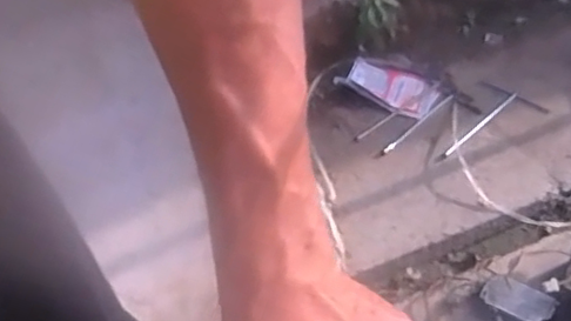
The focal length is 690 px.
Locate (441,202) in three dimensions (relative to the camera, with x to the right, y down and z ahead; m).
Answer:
(0.323, 0.088, 1.420)

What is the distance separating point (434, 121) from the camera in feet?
5.295

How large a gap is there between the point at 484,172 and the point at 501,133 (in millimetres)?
139

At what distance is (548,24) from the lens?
71.59 inches

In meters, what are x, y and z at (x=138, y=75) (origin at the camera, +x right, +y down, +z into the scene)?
(-0.314, -0.180, 1.467)

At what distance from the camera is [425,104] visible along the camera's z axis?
1.636 meters

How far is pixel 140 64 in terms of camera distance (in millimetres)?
1483

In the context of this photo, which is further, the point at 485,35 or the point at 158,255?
the point at 485,35

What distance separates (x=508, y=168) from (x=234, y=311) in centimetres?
126.0

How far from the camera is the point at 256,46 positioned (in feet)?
1.019

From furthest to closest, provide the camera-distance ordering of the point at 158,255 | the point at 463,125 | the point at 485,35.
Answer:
the point at 485,35, the point at 463,125, the point at 158,255

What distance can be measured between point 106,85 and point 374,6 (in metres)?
0.695

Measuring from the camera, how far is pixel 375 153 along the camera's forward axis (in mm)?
1559

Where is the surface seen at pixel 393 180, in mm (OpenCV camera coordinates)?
(236, 44, 1504)

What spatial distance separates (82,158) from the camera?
1371 millimetres

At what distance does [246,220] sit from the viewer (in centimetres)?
31.8

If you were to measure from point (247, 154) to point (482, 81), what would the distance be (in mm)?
1488

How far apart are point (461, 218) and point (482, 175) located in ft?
0.435

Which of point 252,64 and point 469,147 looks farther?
point 469,147

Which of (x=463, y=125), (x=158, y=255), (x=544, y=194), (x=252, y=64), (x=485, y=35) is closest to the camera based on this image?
(x=252, y=64)

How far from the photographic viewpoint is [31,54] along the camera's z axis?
1.435 meters

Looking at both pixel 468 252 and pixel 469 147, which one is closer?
pixel 468 252

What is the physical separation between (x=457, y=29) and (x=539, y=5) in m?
0.244
